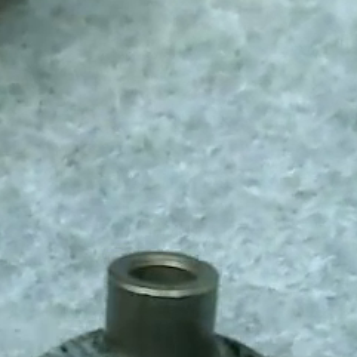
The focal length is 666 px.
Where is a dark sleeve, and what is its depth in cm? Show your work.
Pixel: (160, 314)
Opposite edges: (107, 332), (211, 340)
Size in pixels = sqrt((211 - 107)^2 + (340 - 332)^2) = 104 px
Actual size ≈ 1.7 cm
Depth = focal length * actual size / size in pixels = 666 * 1.7 / 104 = 10.9 cm
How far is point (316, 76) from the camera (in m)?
0.140
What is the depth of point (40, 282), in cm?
14.7
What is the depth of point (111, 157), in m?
0.144
